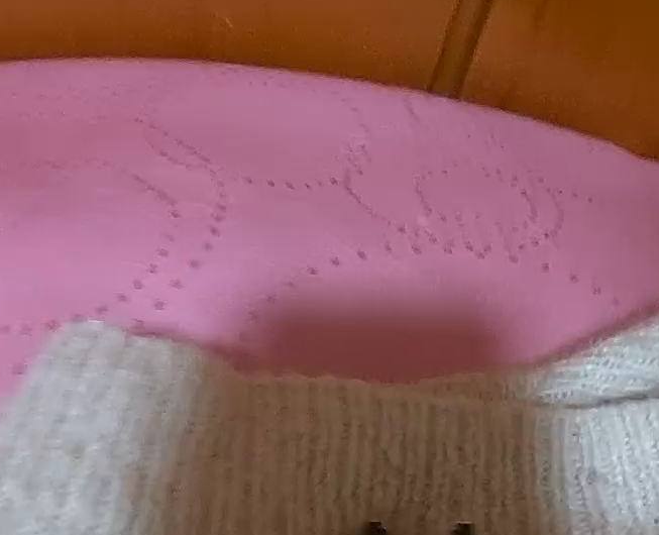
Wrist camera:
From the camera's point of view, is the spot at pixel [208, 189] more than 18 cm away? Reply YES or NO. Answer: YES.
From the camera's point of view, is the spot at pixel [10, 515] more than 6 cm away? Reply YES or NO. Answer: YES.
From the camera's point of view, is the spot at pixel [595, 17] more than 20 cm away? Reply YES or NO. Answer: YES.
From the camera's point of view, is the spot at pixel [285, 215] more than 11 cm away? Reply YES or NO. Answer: YES.
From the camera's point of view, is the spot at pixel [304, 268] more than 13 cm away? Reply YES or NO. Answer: YES.
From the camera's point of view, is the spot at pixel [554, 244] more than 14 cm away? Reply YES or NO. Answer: YES.
